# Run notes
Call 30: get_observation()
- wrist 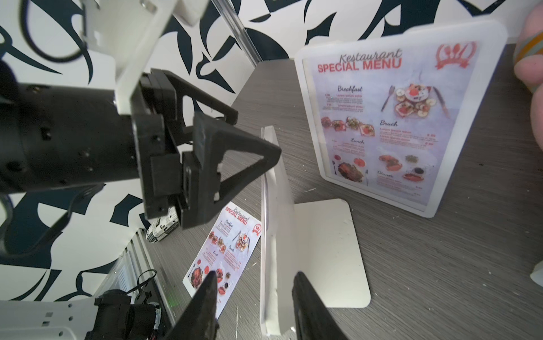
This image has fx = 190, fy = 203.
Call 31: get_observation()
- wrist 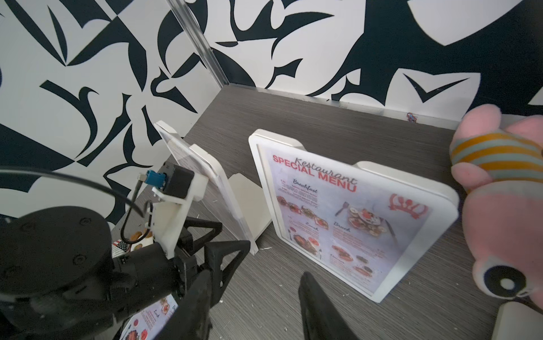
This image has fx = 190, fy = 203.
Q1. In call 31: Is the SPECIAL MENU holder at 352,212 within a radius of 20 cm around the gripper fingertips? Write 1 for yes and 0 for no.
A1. 1

